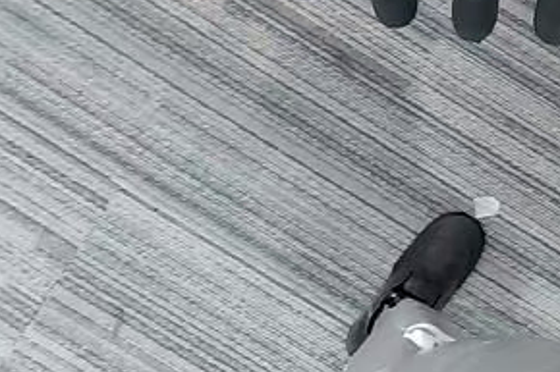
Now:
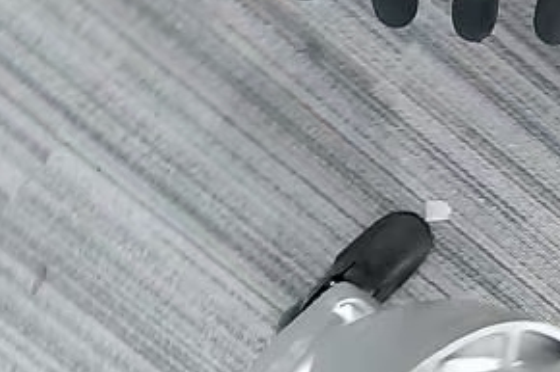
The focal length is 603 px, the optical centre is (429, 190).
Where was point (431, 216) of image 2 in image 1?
[481, 213]
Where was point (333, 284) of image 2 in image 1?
[395, 298]
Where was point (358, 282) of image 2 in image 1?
[420, 295]
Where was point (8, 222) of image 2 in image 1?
[80, 272]
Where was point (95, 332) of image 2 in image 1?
[177, 365]
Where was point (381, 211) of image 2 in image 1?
[430, 214]
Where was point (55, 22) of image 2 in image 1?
[91, 72]
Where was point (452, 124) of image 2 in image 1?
[492, 117]
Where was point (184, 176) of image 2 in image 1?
[237, 205]
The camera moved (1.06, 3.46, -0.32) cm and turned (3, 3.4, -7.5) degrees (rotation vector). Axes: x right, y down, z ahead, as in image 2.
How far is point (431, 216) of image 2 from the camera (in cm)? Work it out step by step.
Match in image 1: (481, 213)
Lens distortion: small
Corrected for the turn = (481, 213) rotated by (-3, -3.4, 7.5) degrees = (440, 249)
Parallax in y = 249 - 216 = 33 px
Pixels from centre = 249 - 190 = 59 px
Depth = (focal length * move down - pixels from centre * move ahead) / parallax = (603 * 3.46 - 59 * (-0.32)) / 33 = (2086.38 - (-18.88)) / 33 = 2105.26 / 33 = 63.8 cm
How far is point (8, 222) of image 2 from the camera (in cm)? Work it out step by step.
Match in image 1: (80, 272)
Lens distortion: small
Corrected for the turn = (80, 272) rotated by (-3, -3.4, 7.5) degrees = (18, 257)
Parallax in y = 257 - 222 = 35 px
Pixels from centre = 257 - 190 = 67 px
Depth = (focal length * move down - pixels from centre * move ahead) / parallax = (603 * 3.46 - 67 * (-0.32)) / 35 = (2086.38 - (-21.44)) / 35 = 2107.82 / 35 = 60.2 cm
